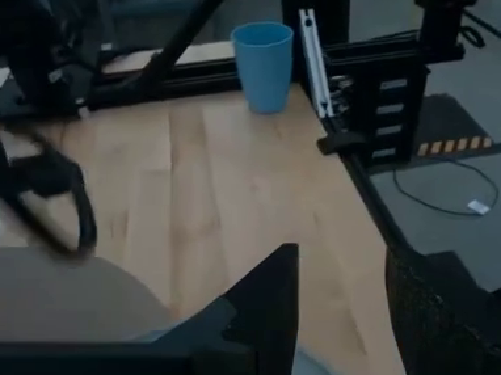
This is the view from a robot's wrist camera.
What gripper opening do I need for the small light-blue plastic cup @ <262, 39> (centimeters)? 7.1 cm.
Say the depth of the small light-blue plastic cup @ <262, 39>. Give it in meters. 0.576 m.
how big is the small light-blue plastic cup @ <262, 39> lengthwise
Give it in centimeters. 12.0 cm.
